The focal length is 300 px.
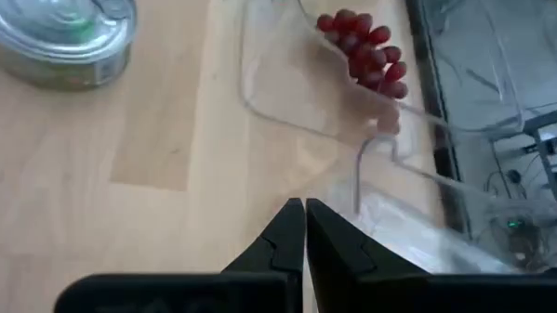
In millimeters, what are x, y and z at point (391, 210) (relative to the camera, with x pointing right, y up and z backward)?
(115, -55, -308)

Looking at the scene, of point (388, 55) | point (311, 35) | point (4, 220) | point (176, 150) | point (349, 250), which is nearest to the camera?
point (349, 250)

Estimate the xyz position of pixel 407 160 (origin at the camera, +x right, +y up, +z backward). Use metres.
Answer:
(0.149, -0.004, -0.348)

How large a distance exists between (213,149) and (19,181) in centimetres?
11.7

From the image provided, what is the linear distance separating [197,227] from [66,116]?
10.9 cm

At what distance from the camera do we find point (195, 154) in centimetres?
22.1

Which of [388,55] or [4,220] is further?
[388,55]

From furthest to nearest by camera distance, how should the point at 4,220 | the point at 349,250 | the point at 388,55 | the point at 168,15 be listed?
the point at 388,55 → the point at 168,15 → the point at 4,220 → the point at 349,250

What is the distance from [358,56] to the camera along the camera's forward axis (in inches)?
11.48

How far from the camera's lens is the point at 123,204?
0.186 m

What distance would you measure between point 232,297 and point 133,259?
0.173m

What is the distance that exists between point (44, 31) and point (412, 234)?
34.0 cm

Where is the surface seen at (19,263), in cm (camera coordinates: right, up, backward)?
(-13.5, -5.6, -15.3)

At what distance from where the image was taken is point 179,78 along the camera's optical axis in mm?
234

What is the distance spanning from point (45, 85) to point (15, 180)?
6.1 cm

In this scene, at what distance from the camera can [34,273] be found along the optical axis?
0.155m

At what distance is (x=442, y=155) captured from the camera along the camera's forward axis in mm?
381

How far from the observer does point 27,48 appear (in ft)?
0.496

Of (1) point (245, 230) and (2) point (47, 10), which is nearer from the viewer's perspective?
(2) point (47, 10)

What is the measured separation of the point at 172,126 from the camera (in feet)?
0.718

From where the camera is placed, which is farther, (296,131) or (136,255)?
(296,131)

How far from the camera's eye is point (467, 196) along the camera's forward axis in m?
0.361
